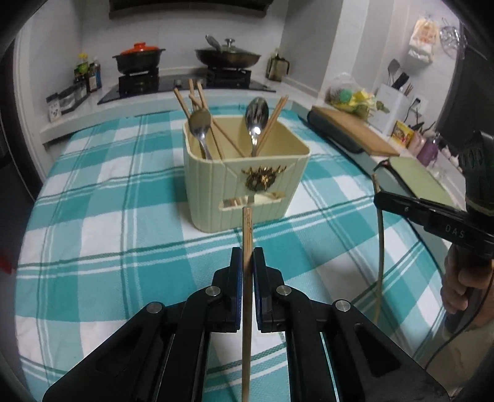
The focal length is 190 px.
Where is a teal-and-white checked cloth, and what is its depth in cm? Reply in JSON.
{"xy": [112, 240], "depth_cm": 23.1}
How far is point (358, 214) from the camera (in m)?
0.354
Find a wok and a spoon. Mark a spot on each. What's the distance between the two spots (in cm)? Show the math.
Wok: at (227, 56), depth ≈ 62.0 cm
Spoon: at (258, 110), depth ≈ 27.5 cm
Offset in the image plane ≈ 48.2 cm
Depth offset = 62.0 − 27.5 = 34.5 cm
Distance = √(offset in the image plane² + depth offset²) = √(48.2² + 34.5²) = 59.3 cm
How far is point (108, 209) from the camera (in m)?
0.265
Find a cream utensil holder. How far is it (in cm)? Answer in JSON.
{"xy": [216, 182], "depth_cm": 20.6}
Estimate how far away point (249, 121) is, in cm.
28.4
